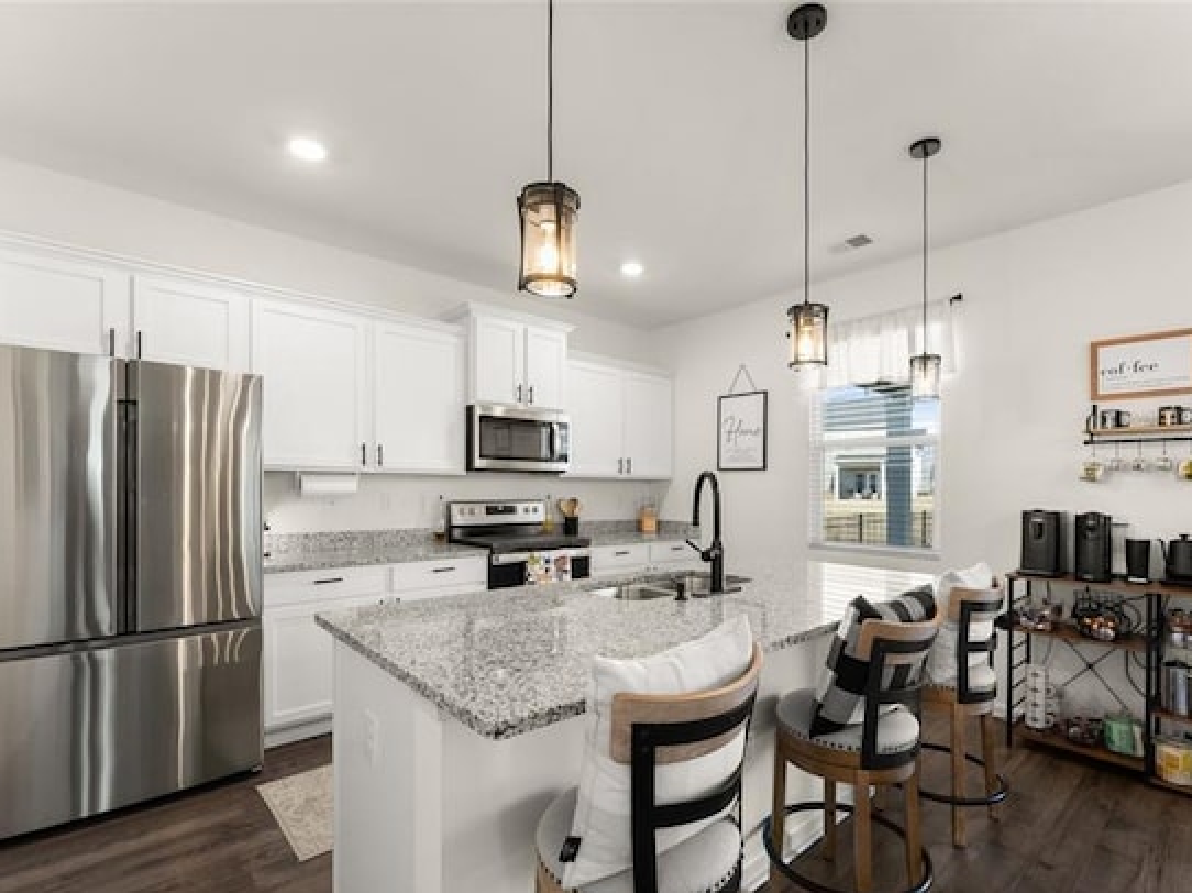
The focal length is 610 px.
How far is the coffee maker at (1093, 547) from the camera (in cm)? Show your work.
Opposite edges: (1093, 511), (1093, 582)
Physical size ≈ 34.9 cm
Size in pixels = 582 - 511 = 71 px
Distance = focal length × physical size / size in pixels = 610 × 34.9 / 71 = 299.8 cm
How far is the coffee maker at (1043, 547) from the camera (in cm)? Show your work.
Opposite edges: (1043, 509), (1043, 576)
Physical size ≈ 34.4 cm
Size in pixels = 576 - 509 = 67 px
Distance = focal length × physical size / size in pixels = 610 × 34.4 / 67 = 313.2 cm
